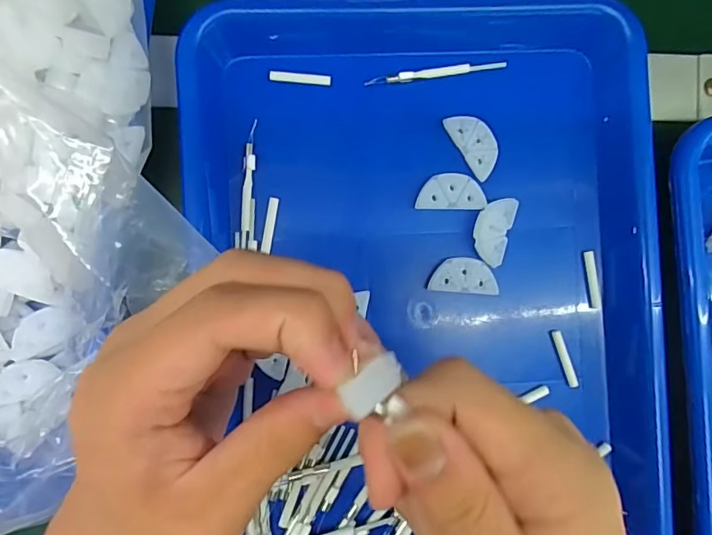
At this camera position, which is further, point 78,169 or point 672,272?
point 672,272

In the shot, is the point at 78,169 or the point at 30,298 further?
the point at 30,298

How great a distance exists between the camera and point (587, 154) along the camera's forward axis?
293 mm

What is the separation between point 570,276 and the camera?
11.65 inches

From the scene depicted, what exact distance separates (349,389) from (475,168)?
7.59 inches

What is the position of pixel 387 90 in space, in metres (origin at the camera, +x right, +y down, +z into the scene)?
(0.018, -0.101, 0.288)

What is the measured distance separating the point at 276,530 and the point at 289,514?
0.01m

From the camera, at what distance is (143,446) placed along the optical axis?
0.15 m

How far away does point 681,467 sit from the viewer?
0.28m

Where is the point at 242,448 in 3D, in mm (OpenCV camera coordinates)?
(-34, 54, 150)

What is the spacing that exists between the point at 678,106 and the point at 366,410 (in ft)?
0.97

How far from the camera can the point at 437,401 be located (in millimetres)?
141

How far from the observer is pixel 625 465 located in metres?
0.29

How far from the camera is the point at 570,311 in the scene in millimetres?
293

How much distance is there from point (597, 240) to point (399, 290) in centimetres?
11.8

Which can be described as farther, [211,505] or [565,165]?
[565,165]

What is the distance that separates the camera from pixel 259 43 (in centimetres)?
26.9

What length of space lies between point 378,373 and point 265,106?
193 mm

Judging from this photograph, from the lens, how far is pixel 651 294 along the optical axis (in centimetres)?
27.3

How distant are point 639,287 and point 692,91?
0.422 feet

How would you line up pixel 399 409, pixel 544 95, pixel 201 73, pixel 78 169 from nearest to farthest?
pixel 399 409
pixel 78 169
pixel 201 73
pixel 544 95

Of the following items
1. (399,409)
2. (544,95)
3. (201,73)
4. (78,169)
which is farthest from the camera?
(544,95)

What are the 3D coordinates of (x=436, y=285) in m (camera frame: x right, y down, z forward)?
(0.045, 0.010, 0.284)
